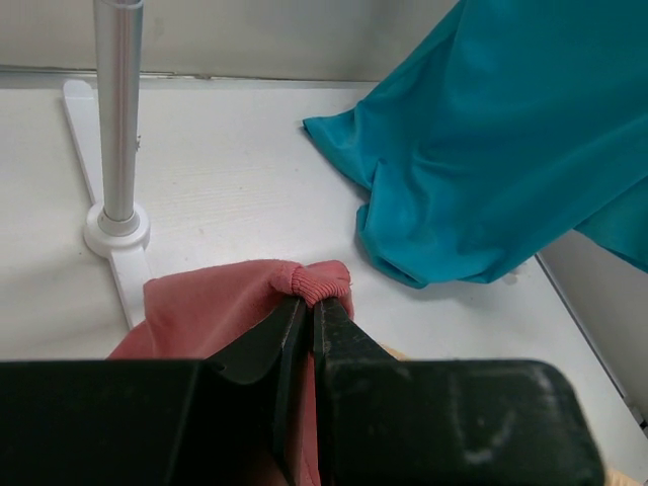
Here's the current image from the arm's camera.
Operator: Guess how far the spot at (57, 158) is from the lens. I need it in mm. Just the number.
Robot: 413
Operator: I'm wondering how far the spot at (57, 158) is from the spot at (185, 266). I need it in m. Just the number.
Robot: 0.178
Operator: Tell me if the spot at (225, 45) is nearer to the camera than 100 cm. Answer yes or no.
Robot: yes
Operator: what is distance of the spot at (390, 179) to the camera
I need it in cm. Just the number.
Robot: 56.4
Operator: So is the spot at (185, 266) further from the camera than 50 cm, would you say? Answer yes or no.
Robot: no
